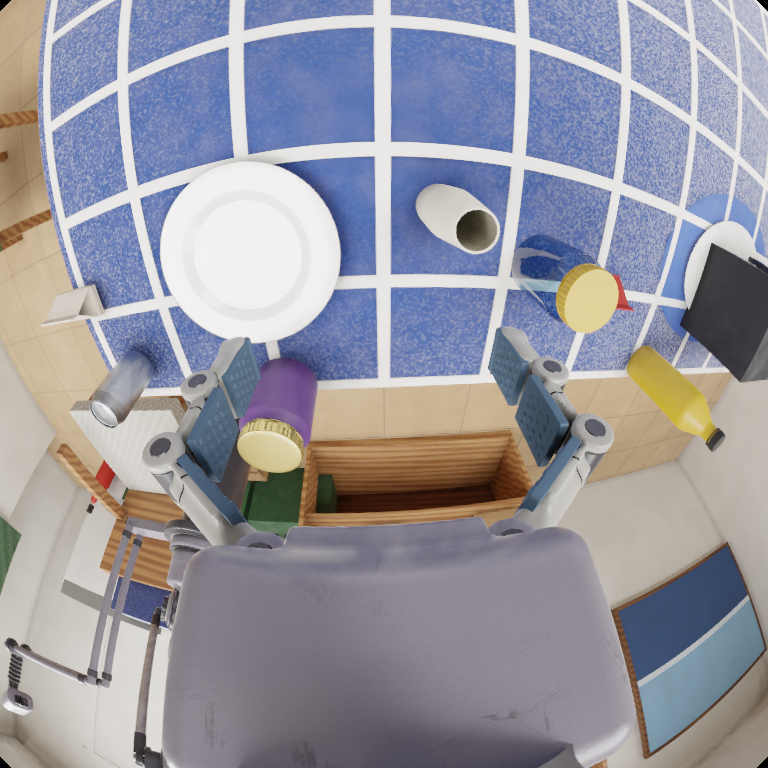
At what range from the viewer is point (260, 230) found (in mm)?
305

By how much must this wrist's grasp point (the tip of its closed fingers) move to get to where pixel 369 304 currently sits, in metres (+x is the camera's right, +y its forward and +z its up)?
(-0.013, 0.241, 0.081)

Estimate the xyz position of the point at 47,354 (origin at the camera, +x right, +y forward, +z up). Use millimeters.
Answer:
(-1971, 1141, 173)

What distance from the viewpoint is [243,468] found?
63.4cm

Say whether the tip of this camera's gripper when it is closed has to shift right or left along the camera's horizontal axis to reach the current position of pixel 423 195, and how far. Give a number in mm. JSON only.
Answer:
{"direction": "right", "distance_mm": 43}

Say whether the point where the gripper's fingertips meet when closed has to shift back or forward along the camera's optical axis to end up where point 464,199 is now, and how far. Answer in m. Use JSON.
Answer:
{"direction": "forward", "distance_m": 0.073}

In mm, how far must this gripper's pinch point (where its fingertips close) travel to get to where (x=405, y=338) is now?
280

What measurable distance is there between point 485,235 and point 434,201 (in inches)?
2.09

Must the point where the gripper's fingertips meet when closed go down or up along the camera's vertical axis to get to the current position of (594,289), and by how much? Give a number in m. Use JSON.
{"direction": "up", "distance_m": 0.073}

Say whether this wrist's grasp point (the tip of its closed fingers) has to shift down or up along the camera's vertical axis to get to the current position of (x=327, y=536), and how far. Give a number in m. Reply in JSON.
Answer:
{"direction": "down", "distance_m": 0.043}

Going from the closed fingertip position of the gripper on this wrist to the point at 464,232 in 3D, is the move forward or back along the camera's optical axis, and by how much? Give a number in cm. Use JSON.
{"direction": "forward", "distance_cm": 14.0}

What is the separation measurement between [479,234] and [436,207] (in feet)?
0.14

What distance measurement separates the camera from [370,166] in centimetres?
27.7

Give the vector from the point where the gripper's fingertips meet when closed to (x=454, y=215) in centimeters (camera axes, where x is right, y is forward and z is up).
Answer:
(5.5, 6.5, 10.5)

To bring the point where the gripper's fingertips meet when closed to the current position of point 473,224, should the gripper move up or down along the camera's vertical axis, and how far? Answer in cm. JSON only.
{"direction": "up", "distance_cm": 13.6}

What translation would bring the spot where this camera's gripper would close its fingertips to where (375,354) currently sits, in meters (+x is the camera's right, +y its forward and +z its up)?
(-0.007, 0.287, 0.024)

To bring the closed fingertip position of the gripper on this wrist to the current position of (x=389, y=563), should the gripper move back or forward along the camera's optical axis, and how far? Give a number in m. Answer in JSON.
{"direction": "back", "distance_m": 0.093}

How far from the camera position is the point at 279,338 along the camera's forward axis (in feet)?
1.26

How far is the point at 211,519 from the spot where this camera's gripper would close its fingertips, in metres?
0.10

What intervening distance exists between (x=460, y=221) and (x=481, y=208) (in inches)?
4.52
